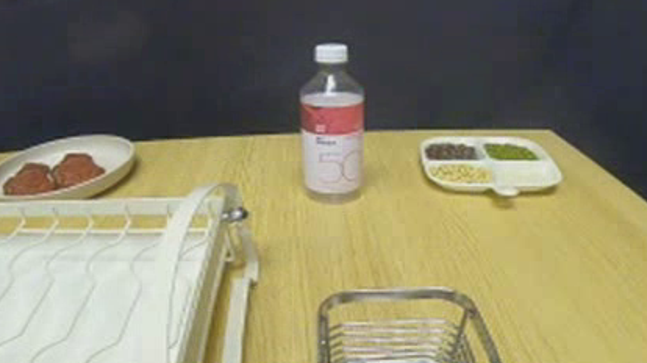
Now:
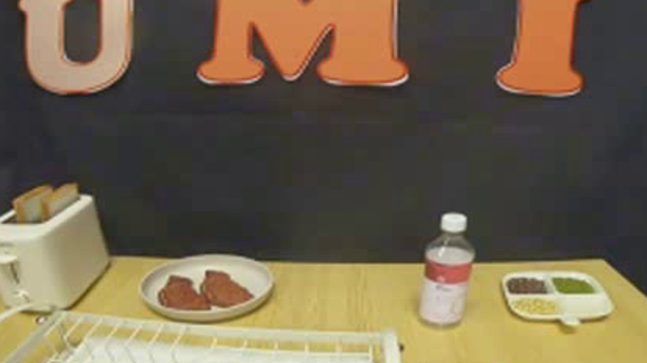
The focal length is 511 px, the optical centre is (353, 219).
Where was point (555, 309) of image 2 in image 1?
[486, 176]
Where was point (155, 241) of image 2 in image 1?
[31, 136]
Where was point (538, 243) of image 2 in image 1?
[469, 108]
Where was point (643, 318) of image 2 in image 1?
[601, 192]
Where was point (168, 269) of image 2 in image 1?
[25, 157]
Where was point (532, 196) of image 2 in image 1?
[457, 58]
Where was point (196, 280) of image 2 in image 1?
[51, 165]
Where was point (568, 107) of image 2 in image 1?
out of view
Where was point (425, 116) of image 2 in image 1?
out of view
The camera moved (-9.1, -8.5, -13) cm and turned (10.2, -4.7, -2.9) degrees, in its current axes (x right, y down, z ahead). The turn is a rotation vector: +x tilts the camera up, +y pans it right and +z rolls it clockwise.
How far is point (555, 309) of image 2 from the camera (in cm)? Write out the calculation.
Match in image 1: (486, 176)
Lens distortion: too large to triangulate
Depth by eye: about 67.4 cm
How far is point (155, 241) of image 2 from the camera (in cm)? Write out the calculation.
Match in image 1: (31, 136)
Lens distortion: too large to triangulate
Depth by eye: about 92.4 cm
